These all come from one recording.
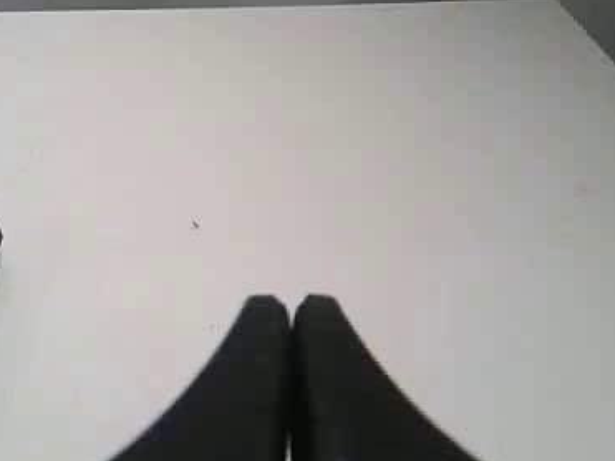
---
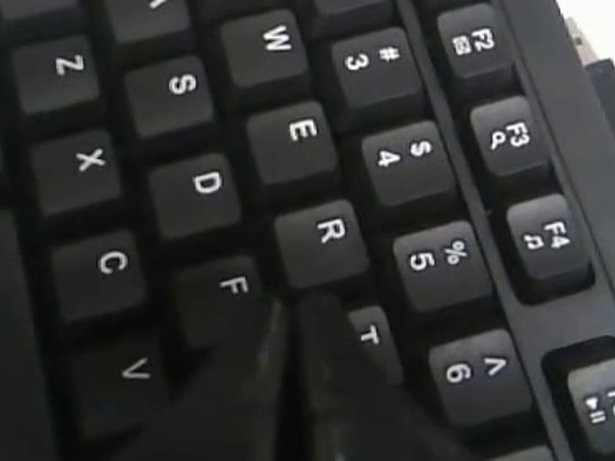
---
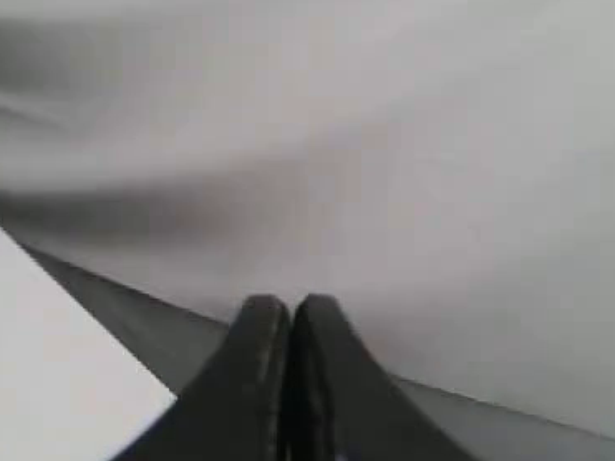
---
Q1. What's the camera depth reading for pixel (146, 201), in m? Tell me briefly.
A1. The distance from the camera to pixel (146, 201) is 1.00 meters.

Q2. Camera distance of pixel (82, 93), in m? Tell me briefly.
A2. Pixel (82, 93) sits 1.00 meters from the camera.

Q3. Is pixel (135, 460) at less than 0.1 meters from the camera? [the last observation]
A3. Yes

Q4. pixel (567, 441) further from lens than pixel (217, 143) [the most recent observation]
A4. No

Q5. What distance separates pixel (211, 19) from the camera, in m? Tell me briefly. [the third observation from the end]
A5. The camera is separated from pixel (211, 19) by 0.64 meters.

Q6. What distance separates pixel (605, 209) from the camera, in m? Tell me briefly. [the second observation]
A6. Measured from the camera, pixel (605, 209) is 0.15 meters away.

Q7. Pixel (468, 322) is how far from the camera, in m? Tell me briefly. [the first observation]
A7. Pixel (468, 322) is at a depth of 0.37 meters.

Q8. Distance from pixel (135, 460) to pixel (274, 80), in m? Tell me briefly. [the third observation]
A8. The distance of pixel (274, 80) from pixel (135, 460) is about 0.83 meters.

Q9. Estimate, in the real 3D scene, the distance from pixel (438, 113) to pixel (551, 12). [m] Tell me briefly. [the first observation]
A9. Measured point to point, pixel (438, 113) and pixel (551, 12) are 0.21 meters apart.

